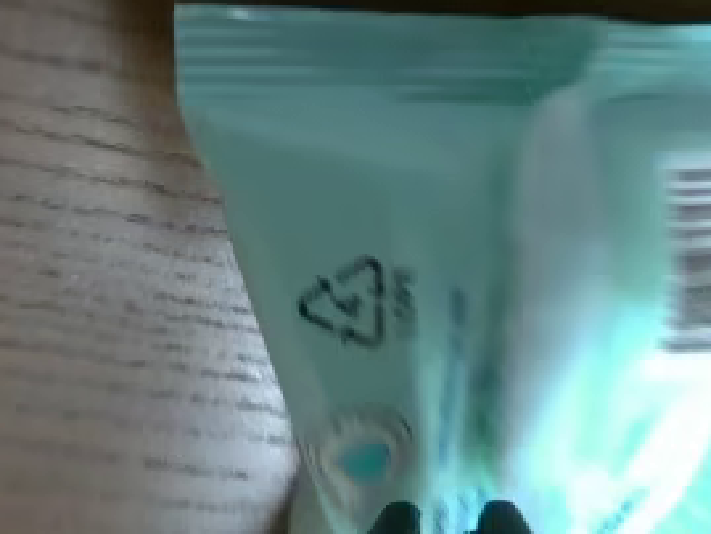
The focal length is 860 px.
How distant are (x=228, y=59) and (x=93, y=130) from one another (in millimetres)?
20

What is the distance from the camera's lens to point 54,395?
0.415 feet

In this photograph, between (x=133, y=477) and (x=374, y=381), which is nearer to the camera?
(x=374, y=381)

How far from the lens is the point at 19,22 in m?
0.101

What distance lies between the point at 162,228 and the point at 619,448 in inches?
2.70

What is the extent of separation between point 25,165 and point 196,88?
24 mm

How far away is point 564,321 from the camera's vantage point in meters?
0.107

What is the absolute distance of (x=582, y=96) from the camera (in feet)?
0.336

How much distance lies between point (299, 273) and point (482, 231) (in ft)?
0.077

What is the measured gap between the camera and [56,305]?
4.71 inches

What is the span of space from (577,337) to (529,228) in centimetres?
1.6

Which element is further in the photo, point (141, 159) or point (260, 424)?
point (260, 424)

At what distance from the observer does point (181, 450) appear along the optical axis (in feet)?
0.434

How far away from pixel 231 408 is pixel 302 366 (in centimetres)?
2.0

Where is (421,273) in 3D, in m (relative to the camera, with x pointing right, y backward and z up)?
(0.008, -0.107, -0.001)

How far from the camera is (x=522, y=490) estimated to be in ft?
0.366

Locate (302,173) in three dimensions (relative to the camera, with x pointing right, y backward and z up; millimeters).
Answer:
(-6, -106, 11)

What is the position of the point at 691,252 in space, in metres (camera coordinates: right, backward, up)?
(0.044, -0.108, 0.002)

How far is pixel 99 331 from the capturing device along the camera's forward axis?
12.2cm

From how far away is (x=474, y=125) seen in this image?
0.336 feet
